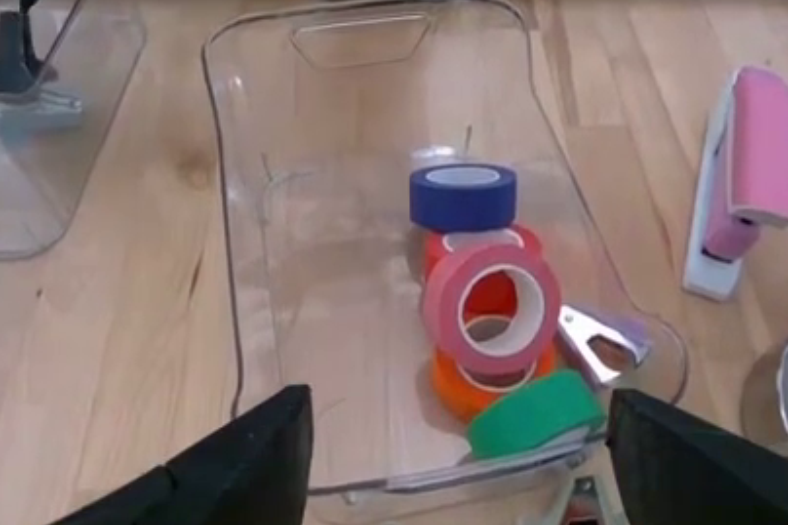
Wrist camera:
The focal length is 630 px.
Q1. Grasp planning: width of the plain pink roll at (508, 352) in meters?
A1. 0.064 meters

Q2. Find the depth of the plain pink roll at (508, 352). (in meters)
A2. 0.294 meters

